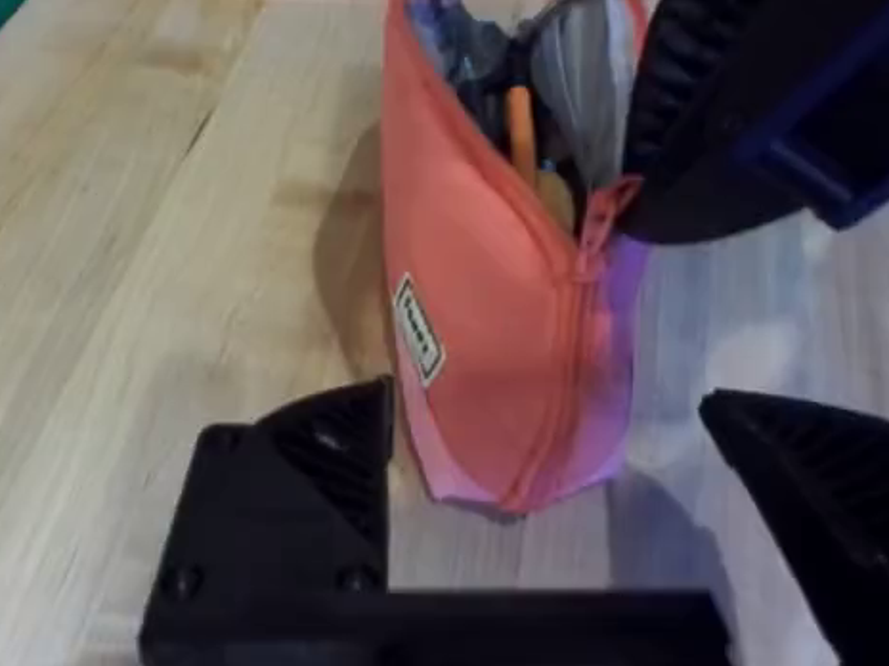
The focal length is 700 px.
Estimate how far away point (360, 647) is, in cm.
10.2
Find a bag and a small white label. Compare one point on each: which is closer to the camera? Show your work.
Bag: pixel (511, 295), depth ≈ 20.2 cm
Small white label: pixel (423, 341), depth ≈ 23.5 cm
Comparison: 20.2 < 23.5
Answer: bag
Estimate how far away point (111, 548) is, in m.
0.241
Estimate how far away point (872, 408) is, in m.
0.301
